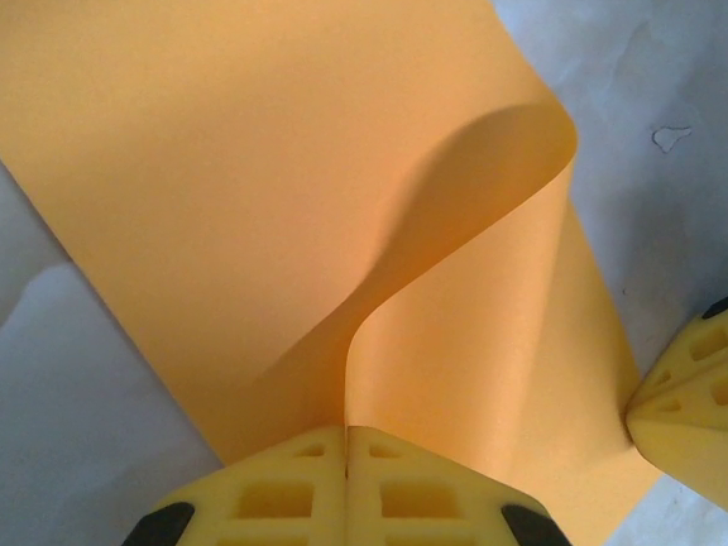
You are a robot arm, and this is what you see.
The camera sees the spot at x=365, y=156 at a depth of 0.097 meters.
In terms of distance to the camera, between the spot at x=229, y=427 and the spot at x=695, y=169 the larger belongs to the spot at x=695, y=169.
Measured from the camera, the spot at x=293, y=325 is 0.092 meters away.
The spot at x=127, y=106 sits 0.078 meters from the camera.
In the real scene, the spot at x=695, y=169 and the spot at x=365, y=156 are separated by 0.106 meters, point to point.
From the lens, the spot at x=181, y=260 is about 0.083 meters away.
